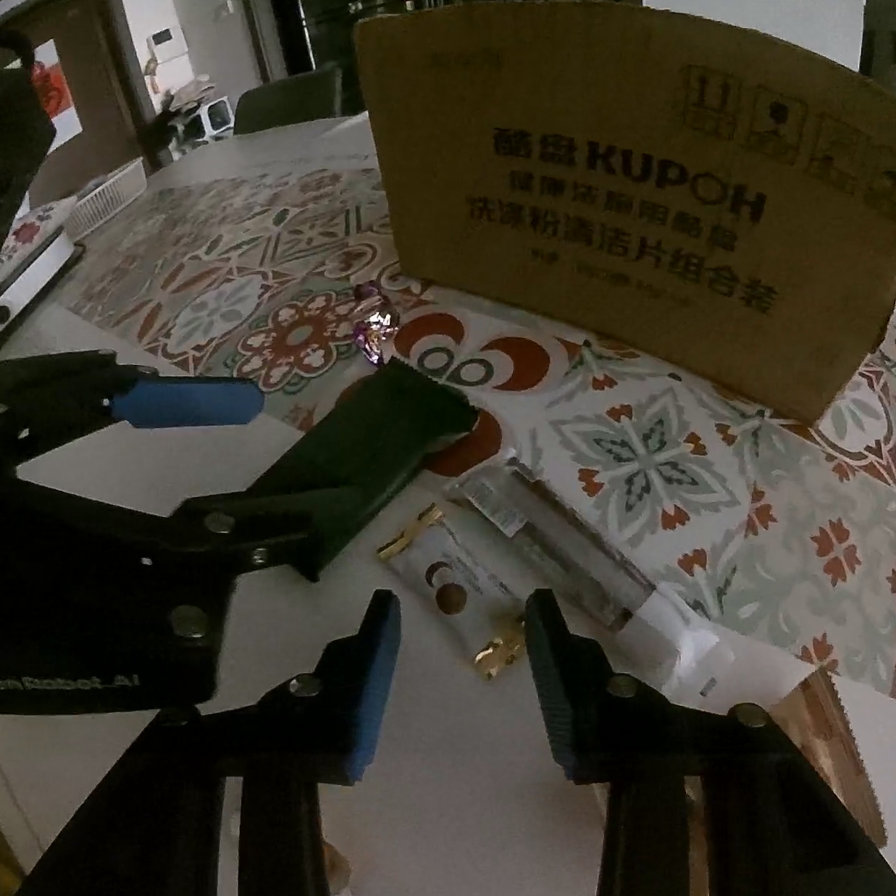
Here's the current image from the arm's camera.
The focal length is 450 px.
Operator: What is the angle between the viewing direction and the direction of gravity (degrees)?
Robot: 36
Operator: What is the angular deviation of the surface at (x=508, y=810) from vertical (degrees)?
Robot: 90
